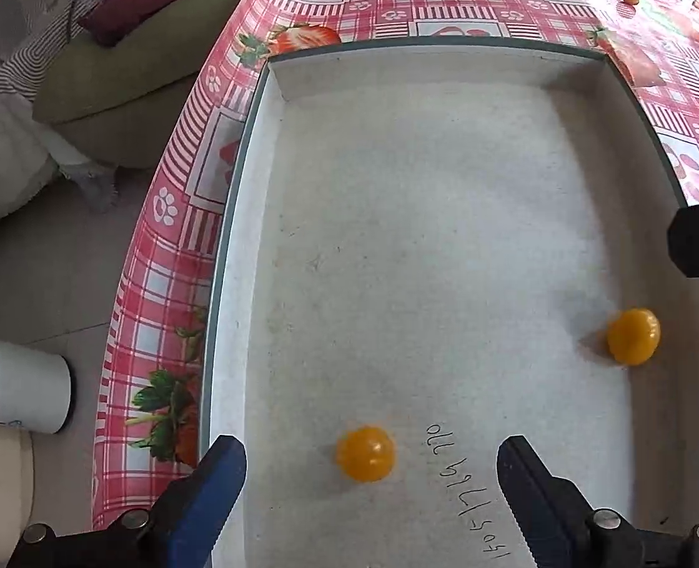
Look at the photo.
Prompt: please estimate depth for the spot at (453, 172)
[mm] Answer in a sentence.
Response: From where the picture was taken, the spot at (453, 172) is about 187 mm away.

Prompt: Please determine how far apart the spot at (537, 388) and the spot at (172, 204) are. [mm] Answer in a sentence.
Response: The actual distance between the spot at (537, 388) and the spot at (172, 204) is close to 189 mm.

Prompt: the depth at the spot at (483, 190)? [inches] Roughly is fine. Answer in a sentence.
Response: In camera coordinates, the spot at (483, 190) has a depth of 7 in.

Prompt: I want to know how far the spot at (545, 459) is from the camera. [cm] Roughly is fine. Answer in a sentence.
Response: The spot at (545, 459) has a depth from the camera of 13 cm.

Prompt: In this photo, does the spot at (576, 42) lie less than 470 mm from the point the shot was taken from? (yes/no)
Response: yes

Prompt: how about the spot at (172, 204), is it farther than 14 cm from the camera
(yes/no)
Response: yes

